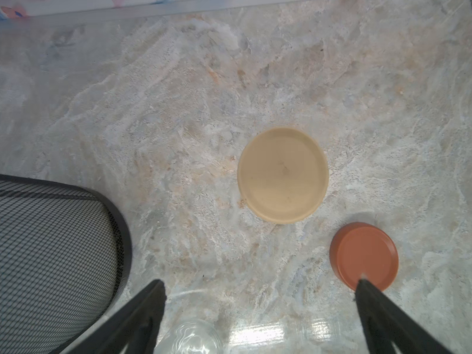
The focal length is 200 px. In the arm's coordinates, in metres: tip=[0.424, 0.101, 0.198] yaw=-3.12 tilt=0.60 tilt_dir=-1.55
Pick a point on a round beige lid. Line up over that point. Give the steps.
Round beige lid: pixel (282, 173)
Where the gripper would land: (264, 235)
Error right in the image ≈ 0.015 m
Error up in the image ≈ 0.064 m
Image right, in the arm's axes = (cos(yaw), sin(yaw)) = (cos(-3.12), sin(-3.12)) = (-1.000, -0.022)
Image up, in the arm's axes = (-sin(yaw), cos(yaw)) = (0.022, -1.000)
Move = error right × image right + error up × image up = 0.015 × (-1.000, -0.022) + 0.064 × (0.022, -1.000) = (-0.014, -0.064) m
Target = tip + move = (0.424, 0.101) + (-0.014, -0.064) = (0.410, 0.037) m
Distance to move = √((-0.014)² + (-0.064)²) = 0.066 m
Lined up before the move (within 0.02 m)? 0.066 ≥ 0.02, so no
